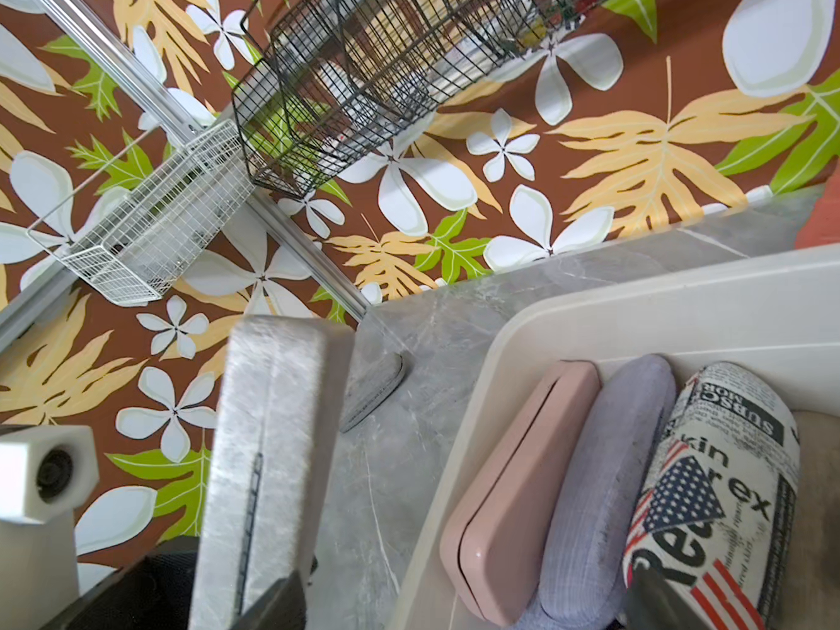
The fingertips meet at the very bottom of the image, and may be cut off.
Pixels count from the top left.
1. Could you tell me how far to the left or right the pink case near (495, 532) is from the fingers?
2.0 centimetres to the right
2. How far should I advance the hand so its fingertips are level with the pink case?
9.4 centimetres
